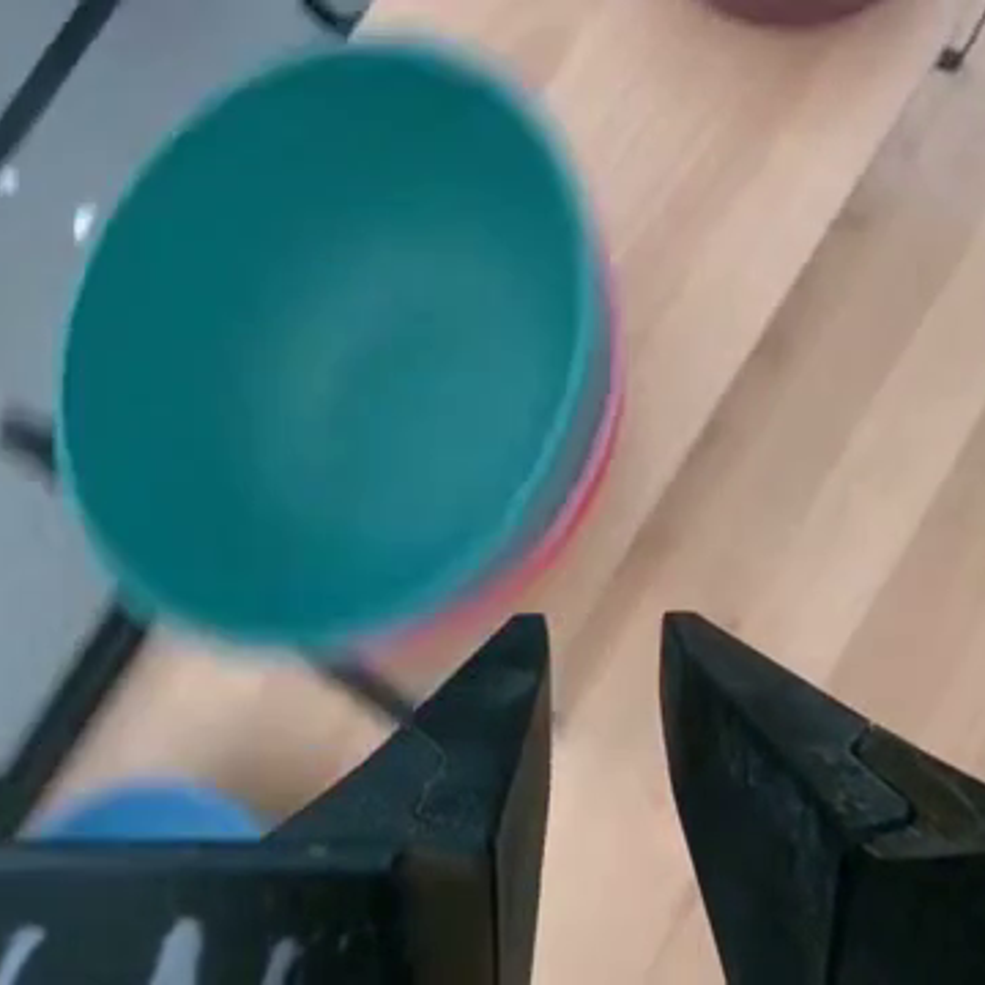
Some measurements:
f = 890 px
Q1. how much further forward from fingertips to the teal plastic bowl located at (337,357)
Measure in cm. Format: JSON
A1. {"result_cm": 17.2}

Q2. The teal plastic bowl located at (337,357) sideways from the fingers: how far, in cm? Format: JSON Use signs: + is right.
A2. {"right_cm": -6.9}

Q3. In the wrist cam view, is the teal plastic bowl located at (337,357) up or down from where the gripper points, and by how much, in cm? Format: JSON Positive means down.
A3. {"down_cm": -0.4}

